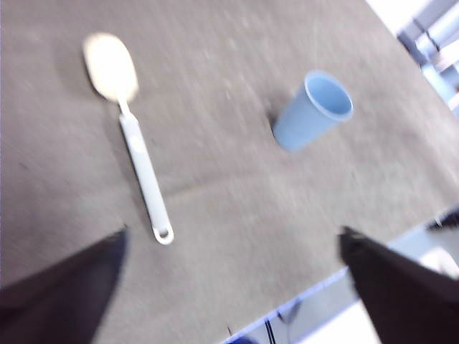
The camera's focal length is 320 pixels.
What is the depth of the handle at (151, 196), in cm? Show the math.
True size ≈ 17.2 cm
Edge pixels: (125, 111), (167, 244)
Size in pixels = sqrt((167 - 125)^2 + (244 - 111)^2) = 139 px
Depth = focal length * true size / size in pixels = 320 * 17.2 / 139 = 39.6 cm
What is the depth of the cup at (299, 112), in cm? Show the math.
True size ≈ 12.0 cm
Edge pixels: (272, 129), (343, 87)
Size in pixels = sqrt((343 - 272)^2 + (129 - 87)^2) = 82 px
Depth = focal length * true size / size in pixels = 320 * 12.0 / 82 = 46.8 cm
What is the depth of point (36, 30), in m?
0.423
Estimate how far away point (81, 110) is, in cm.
39.5
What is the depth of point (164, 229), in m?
0.361
